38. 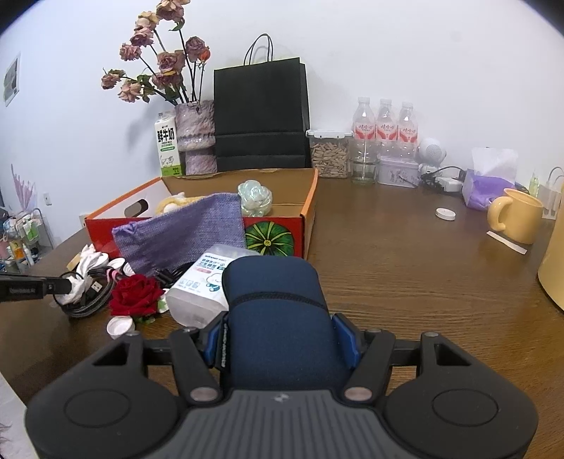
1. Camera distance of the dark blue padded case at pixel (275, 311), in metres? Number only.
0.116
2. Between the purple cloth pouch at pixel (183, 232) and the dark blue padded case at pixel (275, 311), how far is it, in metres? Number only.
0.186
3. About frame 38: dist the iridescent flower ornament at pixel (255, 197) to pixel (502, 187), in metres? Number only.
0.549
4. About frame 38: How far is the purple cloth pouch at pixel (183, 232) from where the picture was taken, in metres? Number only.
0.263
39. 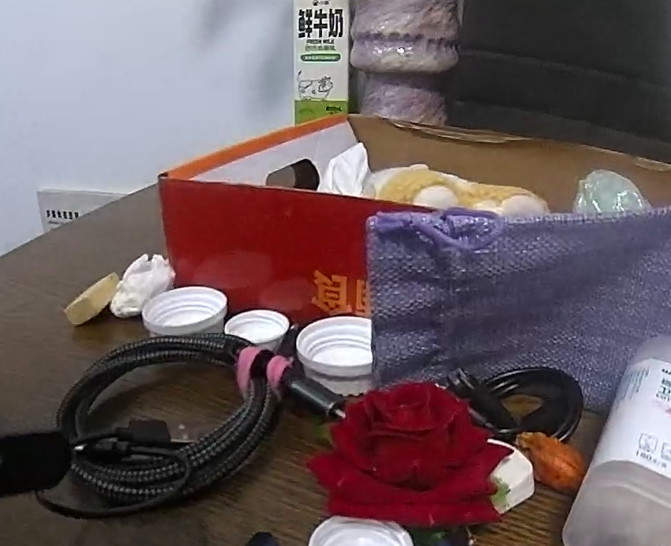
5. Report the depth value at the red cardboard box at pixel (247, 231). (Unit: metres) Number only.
0.272
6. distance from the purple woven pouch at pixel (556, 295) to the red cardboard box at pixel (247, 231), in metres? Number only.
0.142
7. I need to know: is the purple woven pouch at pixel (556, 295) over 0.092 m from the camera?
yes
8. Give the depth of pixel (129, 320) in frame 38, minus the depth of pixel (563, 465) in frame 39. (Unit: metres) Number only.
0.042
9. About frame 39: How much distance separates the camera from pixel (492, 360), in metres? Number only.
0.225
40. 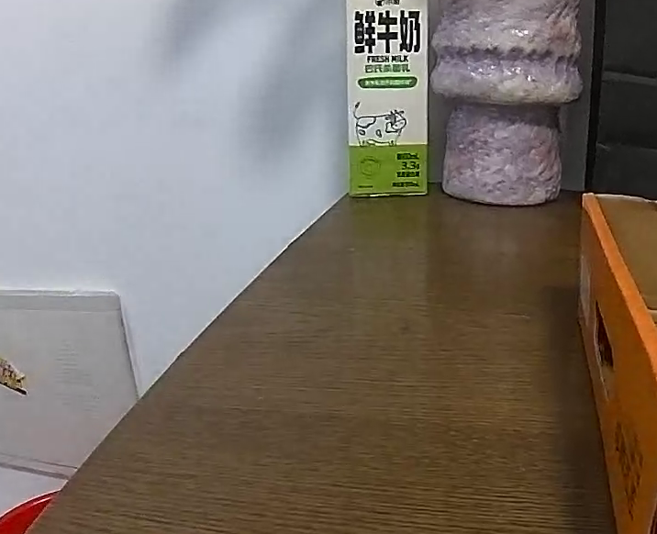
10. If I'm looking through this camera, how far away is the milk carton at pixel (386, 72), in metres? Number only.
0.604
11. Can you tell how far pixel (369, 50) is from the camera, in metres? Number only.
0.598
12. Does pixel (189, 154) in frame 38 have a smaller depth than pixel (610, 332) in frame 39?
no
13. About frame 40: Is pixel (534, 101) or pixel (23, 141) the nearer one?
pixel (534, 101)
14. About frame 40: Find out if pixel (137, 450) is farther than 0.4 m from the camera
no
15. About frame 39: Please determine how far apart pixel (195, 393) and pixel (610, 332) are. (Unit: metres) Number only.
0.171
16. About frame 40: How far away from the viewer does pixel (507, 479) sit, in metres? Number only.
0.237
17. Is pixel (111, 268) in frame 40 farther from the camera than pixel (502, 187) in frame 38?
yes
